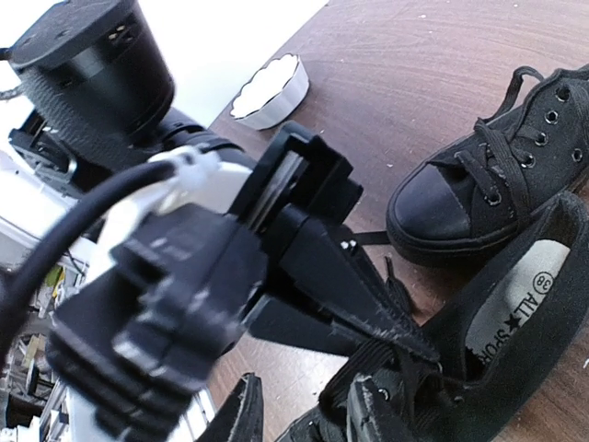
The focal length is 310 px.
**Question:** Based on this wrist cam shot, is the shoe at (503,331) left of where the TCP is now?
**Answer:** Nope.

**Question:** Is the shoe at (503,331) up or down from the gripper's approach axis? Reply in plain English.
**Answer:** In the gripper's own frame, pointing straight at the shoe at (503,331) requires the gripper to move down.

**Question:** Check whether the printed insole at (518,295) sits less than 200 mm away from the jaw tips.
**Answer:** Yep.

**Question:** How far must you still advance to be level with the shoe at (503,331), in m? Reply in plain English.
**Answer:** Along where the gripper points, the separation between its tips and the shoe at (503,331) is 0.039 m.

